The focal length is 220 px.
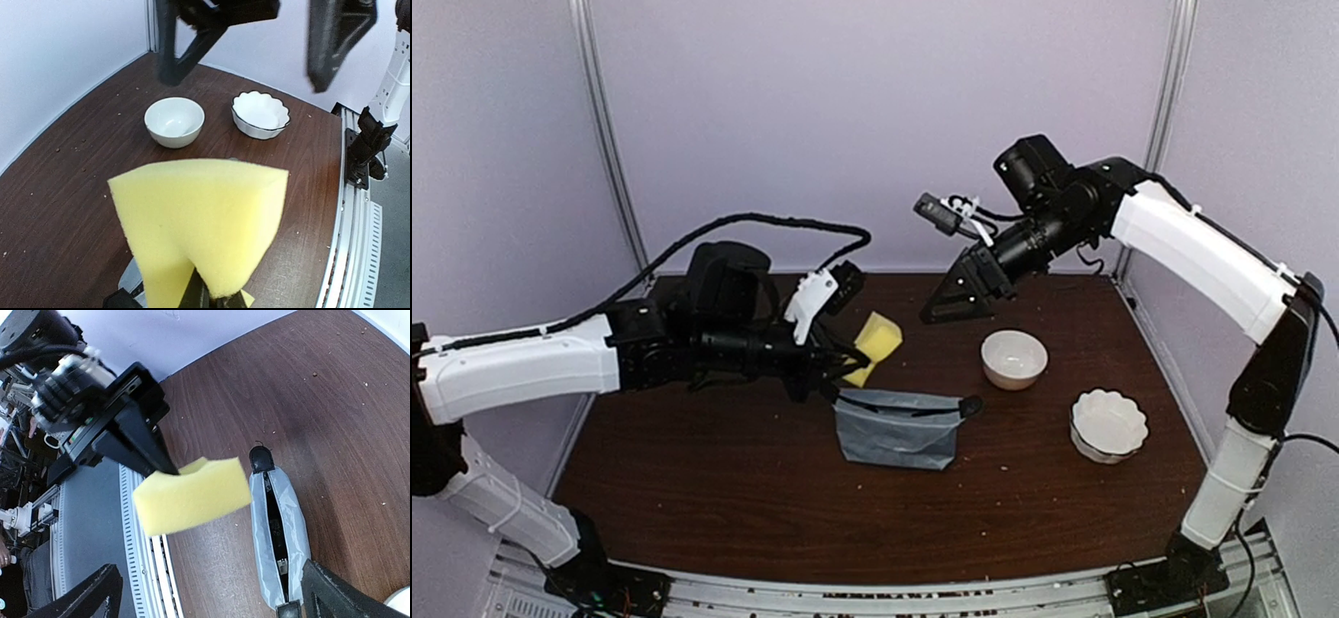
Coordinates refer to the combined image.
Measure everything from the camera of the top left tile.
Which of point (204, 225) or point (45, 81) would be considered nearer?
point (204, 225)

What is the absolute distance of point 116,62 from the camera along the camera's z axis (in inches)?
24.72

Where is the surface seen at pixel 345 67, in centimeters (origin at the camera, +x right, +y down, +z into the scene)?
(40.4, -27.9, 51.8)

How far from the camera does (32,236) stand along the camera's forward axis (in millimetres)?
289

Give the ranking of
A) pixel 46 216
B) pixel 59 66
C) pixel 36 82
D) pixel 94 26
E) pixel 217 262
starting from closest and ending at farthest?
1. pixel 217 262
2. pixel 46 216
3. pixel 36 82
4. pixel 59 66
5. pixel 94 26

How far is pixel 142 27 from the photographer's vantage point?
2.158 ft

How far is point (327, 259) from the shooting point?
31.9 centimetres

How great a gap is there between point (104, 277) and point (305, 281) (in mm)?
324

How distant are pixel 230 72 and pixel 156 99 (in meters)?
0.299

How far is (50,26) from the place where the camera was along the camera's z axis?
1.172 ft

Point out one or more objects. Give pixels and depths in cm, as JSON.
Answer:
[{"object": "yellow sponge", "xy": [205, 218], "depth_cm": 6.8}]

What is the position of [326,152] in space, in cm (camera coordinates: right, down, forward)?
(28.2, -2.1, 47.5)

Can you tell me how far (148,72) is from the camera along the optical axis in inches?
24.24

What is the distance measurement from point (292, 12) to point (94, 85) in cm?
61.9

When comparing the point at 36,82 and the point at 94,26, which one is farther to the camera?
the point at 94,26

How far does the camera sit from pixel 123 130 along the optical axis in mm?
463

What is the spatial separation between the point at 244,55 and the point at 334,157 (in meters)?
0.425

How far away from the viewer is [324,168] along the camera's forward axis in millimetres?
442
